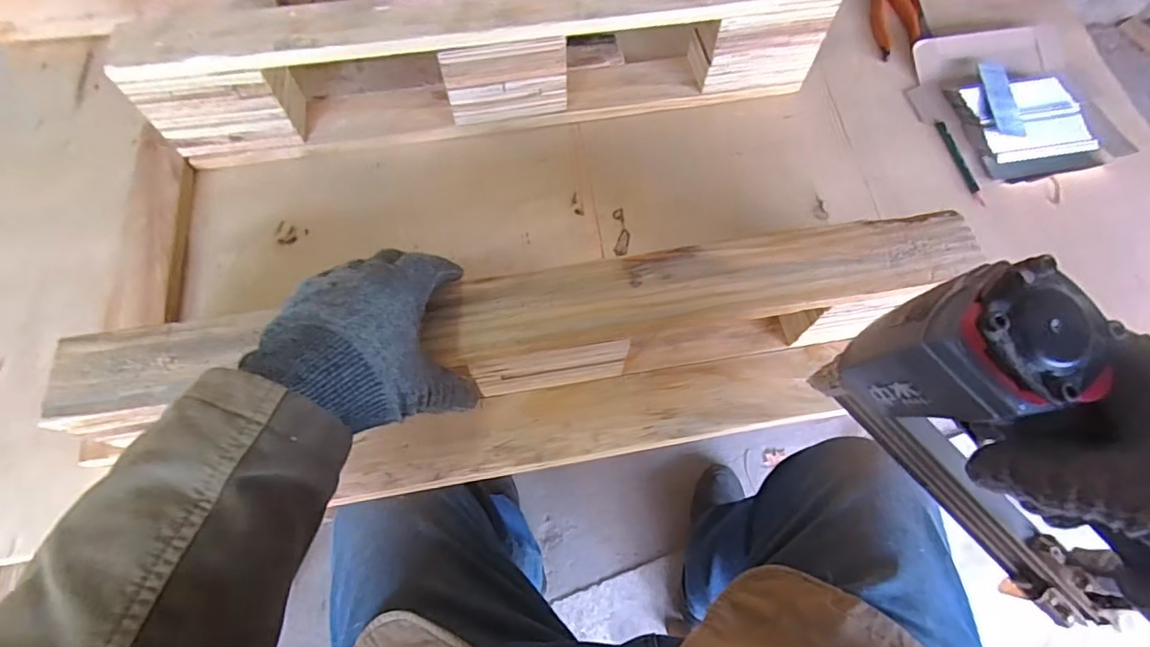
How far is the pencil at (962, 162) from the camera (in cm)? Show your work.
Edge pixels: (936, 120), (983, 205)
Physical size across the line of sight ≈ 10.3 cm
Size in pixels = √((983 - 936)² + (205 - 120)²) = 97 px
Focal length ≈ 540 px
Distance from the camera = focal length × physical size / size in pixels = 540 × 10.3 / 97 = 57.3 cm
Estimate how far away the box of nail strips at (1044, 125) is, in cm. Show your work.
Edge pixels: (944, 91), (1103, 162)
Physical size across the line of sight ≈ 18.5 cm
Size in pixels = √((1103 - 944)² + (162 - 91)²) = 174 px
Distance from the camera = focal length × physical size / size in pixels = 540 × 18.5 / 174 = 57.4 cm
